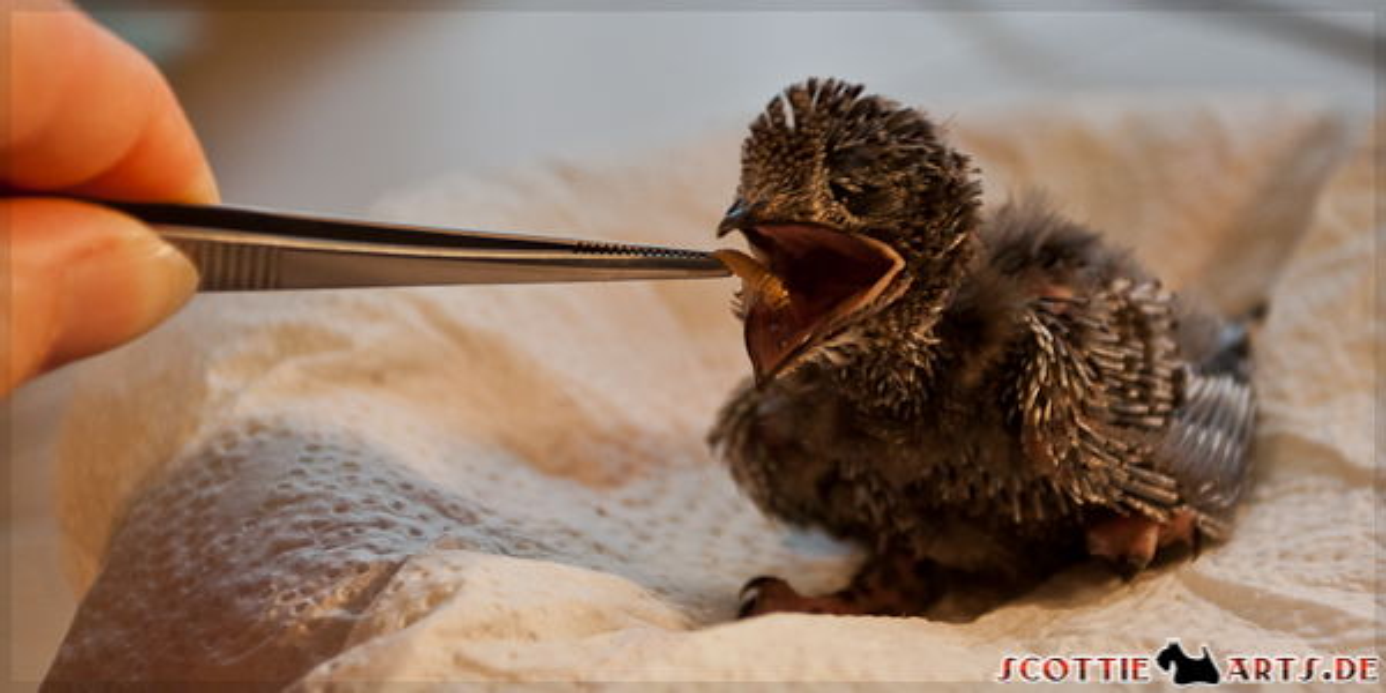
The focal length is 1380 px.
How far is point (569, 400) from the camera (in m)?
0.257
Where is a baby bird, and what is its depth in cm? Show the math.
Position in the image: (959, 370)
Edge pixels: (738, 199), (1195, 550)
Apparent size = sqrt((1195 - 738)^2 + (550 - 199)^2) = 576 px
Actual size: about 8.2 cm
Distance = focal length * actual size / apparent size = 1380 * 8.2 / 576 = 19.6 cm
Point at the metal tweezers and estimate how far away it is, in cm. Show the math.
Position in the image: (389, 252)
Edge pixels: (93, 202), (726, 271)
Apparent size = sqrt((726 - 93)^2 + (271 - 202)^2) = 637 px
Actual size: about 7.3 cm
Distance = focal length * actual size / apparent size = 1380 * 7.3 / 637 = 15.8 cm
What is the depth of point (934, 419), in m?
0.193
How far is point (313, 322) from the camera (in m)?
0.237
